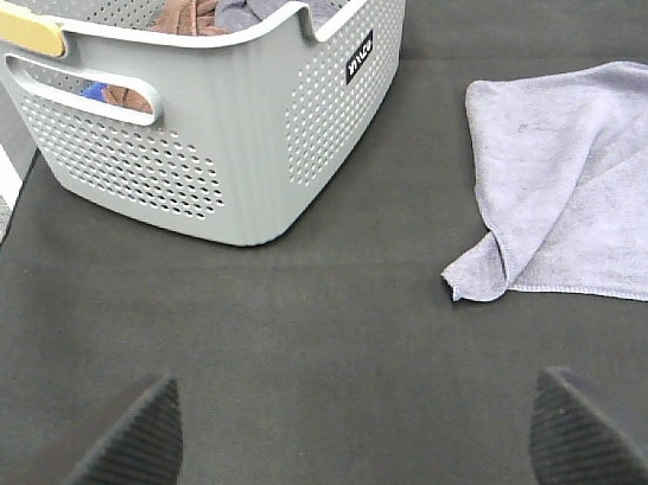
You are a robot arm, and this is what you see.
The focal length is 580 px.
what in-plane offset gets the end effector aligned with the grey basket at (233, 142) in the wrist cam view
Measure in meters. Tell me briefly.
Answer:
That's 0.078 m to the left and 0.005 m up.
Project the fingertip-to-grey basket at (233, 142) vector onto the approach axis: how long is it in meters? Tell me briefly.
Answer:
0.297 m or so.
